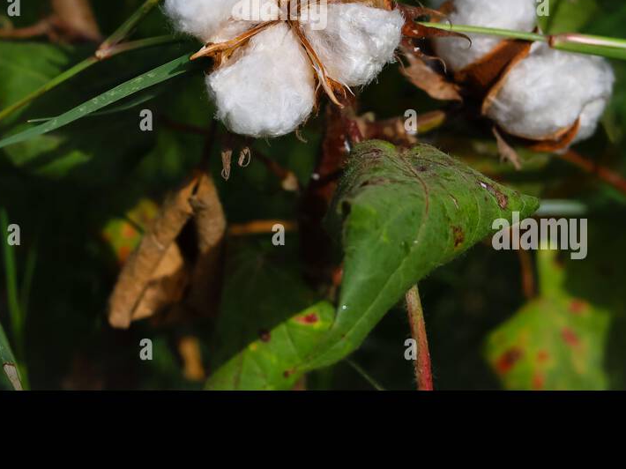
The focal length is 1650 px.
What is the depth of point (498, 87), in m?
0.508
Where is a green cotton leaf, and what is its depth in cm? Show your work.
Position in the image: (387, 247)
Endpoints: (255, 384), (465, 164)
Apparent size = sqrt((465 - 255)**2 + (384 - 164)**2) = 304 px
Real size ~ 7.9 cm
Depth = focal length * real size / apparent size = 1650 * 7.9 / 304 = 42.9 cm
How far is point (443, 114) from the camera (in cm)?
52.0
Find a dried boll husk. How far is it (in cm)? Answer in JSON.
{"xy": [289, 12], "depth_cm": 45.9}
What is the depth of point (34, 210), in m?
0.633
